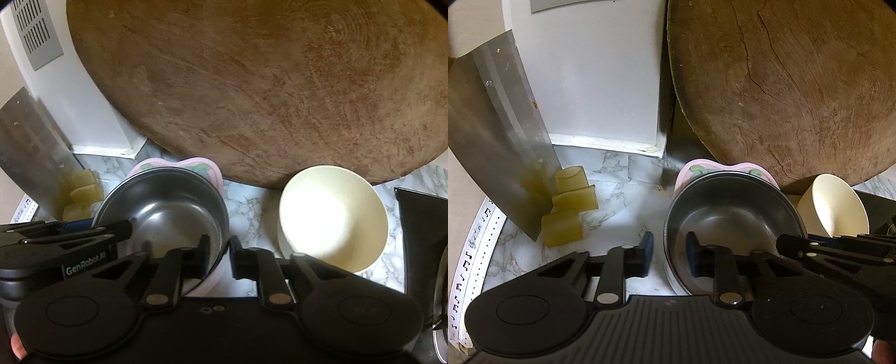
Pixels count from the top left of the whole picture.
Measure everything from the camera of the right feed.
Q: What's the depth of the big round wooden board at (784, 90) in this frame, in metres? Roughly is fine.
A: 0.14
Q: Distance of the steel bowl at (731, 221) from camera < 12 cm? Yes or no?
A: no
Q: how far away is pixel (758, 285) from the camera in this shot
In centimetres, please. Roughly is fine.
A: 7
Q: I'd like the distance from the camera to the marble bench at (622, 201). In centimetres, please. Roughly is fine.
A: 24
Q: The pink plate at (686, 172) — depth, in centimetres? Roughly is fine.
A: 18
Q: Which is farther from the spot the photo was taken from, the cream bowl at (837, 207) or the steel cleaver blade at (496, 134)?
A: cream bowl
